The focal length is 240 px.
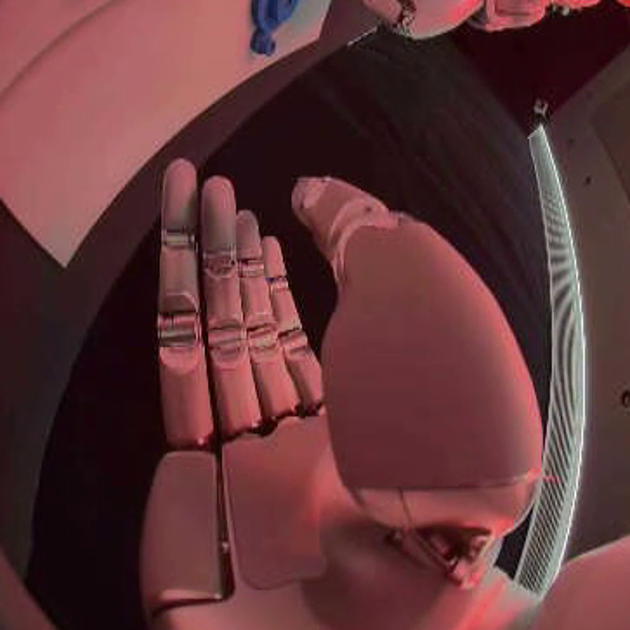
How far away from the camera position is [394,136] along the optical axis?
0.95 meters

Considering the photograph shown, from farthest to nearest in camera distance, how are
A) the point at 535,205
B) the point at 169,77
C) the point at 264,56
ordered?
the point at 535,205, the point at 264,56, the point at 169,77

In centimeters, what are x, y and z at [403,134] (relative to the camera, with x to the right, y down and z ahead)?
(43.7, -72.4, 97.0)

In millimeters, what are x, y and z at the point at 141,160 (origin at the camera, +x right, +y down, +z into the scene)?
(-145, -94, 144)

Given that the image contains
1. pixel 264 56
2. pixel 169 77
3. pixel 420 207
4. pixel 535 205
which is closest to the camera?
pixel 169 77

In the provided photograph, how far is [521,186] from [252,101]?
2264 mm

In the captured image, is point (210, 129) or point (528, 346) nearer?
point (210, 129)

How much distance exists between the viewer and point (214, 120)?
0.722 ft

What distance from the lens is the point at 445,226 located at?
0.95 metres

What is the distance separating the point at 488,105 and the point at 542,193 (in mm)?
954

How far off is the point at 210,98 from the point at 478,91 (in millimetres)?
2580

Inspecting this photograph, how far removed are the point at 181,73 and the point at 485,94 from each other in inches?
108.44

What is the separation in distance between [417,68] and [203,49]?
69.68 inches

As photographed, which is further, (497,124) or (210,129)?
(497,124)

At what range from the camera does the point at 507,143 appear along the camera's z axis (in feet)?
4.71

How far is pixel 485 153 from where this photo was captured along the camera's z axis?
1227mm

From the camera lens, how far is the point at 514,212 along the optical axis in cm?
123.0

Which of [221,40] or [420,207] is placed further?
[420,207]

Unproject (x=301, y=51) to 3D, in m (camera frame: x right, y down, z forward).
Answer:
(-0.031, -0.323, 0.267)

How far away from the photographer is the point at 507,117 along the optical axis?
159.7 cm

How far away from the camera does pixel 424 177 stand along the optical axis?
0.96 m

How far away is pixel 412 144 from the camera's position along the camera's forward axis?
0.98 m

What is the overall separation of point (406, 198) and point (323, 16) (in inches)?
31.39
